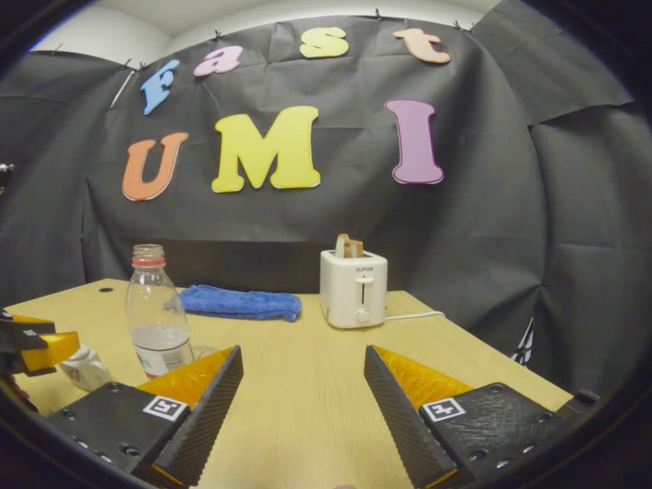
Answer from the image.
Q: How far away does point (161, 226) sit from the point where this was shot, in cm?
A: 75.6
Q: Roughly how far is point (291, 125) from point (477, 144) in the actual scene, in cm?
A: 60.0
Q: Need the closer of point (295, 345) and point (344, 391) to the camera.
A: point (344, 391)
